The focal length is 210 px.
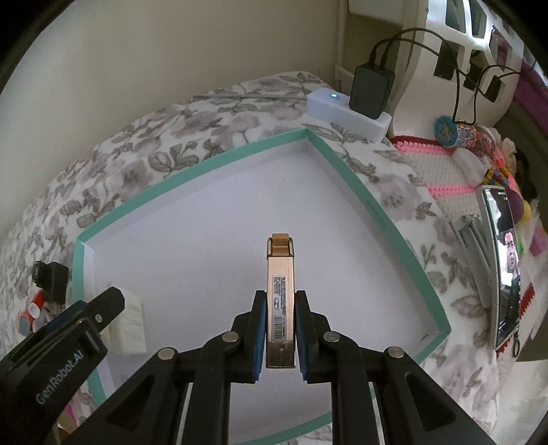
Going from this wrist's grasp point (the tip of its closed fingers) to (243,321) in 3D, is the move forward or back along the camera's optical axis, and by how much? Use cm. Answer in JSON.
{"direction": "back", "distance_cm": 3.8}

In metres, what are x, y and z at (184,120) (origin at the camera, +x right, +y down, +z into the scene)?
(-0.151, -0.196, 0.277)

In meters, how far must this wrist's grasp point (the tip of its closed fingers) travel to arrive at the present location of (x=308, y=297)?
0.034

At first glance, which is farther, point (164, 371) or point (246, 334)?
point (246, 334)

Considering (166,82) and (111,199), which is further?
(166,82)

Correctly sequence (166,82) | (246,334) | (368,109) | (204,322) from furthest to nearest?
(166,82) → (368,109) → (204,322) → (246,334)

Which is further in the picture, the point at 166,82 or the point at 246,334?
the point at 166,82

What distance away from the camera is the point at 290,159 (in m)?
0.214

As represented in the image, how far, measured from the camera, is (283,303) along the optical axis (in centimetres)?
11.1

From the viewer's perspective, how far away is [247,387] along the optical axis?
0.127 m

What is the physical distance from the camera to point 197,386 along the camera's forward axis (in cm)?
5.0

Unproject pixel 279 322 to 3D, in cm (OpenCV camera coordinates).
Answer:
(0.1, 4.3, 10.6)

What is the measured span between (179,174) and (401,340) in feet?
0.806

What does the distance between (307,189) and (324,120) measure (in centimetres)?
13.4

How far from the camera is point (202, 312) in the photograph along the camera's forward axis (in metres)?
0.153

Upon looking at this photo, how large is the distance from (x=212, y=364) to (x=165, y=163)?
252 mm

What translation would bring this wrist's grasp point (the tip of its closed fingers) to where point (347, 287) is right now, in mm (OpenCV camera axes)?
(54, -1, 27)

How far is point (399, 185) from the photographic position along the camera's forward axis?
200 mm

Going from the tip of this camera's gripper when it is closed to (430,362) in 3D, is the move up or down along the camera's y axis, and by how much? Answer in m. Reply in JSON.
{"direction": "down", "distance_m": 0.067}

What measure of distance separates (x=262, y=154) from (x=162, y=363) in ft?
0.653

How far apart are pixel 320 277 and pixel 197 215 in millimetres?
125

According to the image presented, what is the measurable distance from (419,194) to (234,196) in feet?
0.658

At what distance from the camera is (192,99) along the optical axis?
314mm

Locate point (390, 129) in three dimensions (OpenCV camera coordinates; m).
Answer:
(0.163, -0.161, 0.241)

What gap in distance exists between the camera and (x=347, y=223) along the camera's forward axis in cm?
18.0

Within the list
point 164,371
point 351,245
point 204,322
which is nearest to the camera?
point 164,371

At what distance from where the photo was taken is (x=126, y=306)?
13.4 cm
